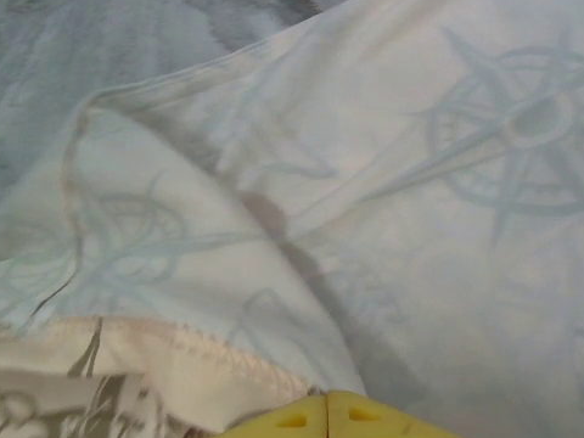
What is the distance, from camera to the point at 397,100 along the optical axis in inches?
7.07

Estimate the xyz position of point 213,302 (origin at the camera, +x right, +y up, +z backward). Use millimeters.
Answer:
(-22, -24, -136)

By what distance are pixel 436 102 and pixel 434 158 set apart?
0.083ft

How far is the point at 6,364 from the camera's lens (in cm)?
16.1

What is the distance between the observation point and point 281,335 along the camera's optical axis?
0.407 ft

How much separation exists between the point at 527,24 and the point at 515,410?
14.1 centimetres

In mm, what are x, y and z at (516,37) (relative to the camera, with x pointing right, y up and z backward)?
(84, 68, -175)

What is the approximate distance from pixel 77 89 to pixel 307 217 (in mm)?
169

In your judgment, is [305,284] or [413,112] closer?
[305,284]

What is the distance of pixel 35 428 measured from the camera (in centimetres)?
15.3

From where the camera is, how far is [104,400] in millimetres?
150

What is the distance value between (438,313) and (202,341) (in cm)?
6.6

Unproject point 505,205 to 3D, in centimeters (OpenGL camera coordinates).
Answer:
(6.6, 0.4, -14.2)

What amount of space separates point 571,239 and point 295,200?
0.090 meters

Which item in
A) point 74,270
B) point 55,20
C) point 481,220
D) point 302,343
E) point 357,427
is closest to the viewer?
point 357,427

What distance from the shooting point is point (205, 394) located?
123 mm

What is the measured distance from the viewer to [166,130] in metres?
0.218

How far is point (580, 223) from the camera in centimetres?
13.1

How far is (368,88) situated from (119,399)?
143mm

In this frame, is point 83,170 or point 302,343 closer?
point 302,343

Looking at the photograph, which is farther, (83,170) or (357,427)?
(83,170)

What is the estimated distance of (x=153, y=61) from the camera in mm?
251

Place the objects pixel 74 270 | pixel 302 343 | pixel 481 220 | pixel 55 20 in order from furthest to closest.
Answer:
pixel 55 20
pixel 74 270
pixel 481 220
pixel 302 343
